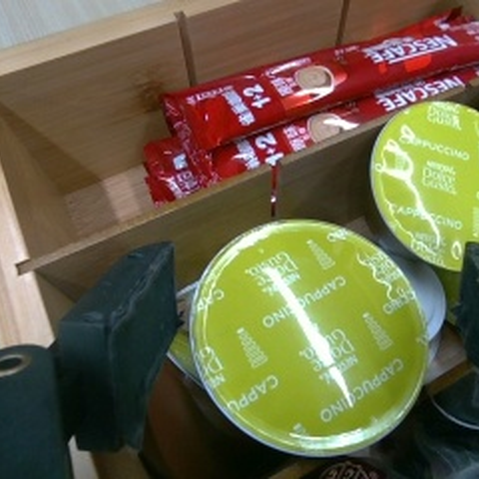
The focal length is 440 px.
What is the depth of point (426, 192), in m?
0.123
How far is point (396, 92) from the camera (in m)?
0.167
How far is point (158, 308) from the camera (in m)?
0.082
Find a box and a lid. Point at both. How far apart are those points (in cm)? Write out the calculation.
Box: at (50, 114), depth ≈ 15.4 cm
Lid: at (310, 324), depth ≈ 9.4 cm
Gap in the image plane ≈ 10.8 cm
Depth gap = 15.4 - 9.4 = 6.0 cm
Total distance = √(gap in the image plane² + depth gap²) = √(10.8² + 6.0²) = 12.4 cm
